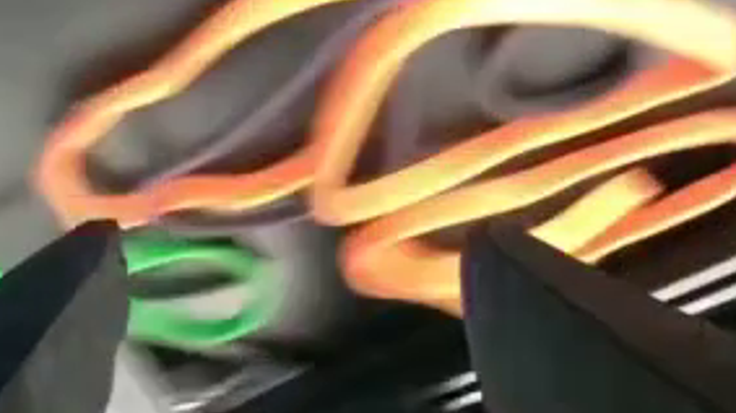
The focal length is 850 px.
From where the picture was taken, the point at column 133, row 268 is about 0.18 m away.
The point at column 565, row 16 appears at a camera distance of 0.12 m.
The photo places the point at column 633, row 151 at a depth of 0.16 m.
